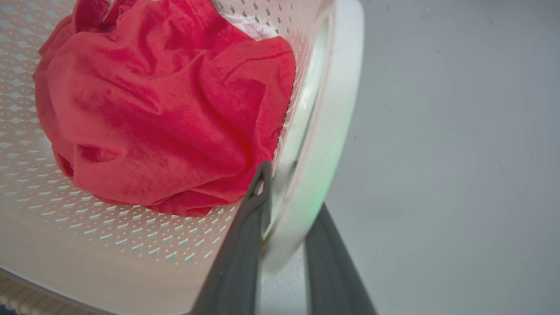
### Distance from camera: which is greater, point column 61, row 142 or point column 478, row 166?
point column 478, row 166

### What is the distance between the camera and point column 151, row 129? Answer in inches.
6.9 in

### In this picture, how far from the camera is point column 82, row 94? Answer in inches.
6.7 in

### How far from point column 117, row 63 is point column 148, row 152? Answer in inches.
3.6 in

### the depth at point column 148, row 152? Answer in inches.
6.6 in

### Need depth of point column 117, row 63 from the camera. Answer in inches.
7.3 in

### Depth reading at point column 130, row 68? Answer in inches.
7.3 in

